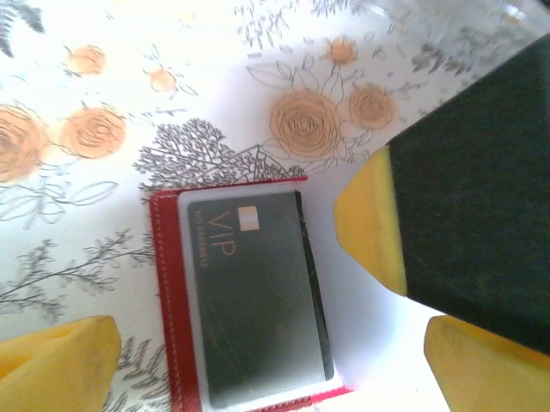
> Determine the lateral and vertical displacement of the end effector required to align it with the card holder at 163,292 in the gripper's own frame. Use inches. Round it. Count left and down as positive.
2, 1
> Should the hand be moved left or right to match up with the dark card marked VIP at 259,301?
left
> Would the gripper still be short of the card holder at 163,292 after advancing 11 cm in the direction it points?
no
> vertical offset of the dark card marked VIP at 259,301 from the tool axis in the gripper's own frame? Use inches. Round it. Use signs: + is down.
1
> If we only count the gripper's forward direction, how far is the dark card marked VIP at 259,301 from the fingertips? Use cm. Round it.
4
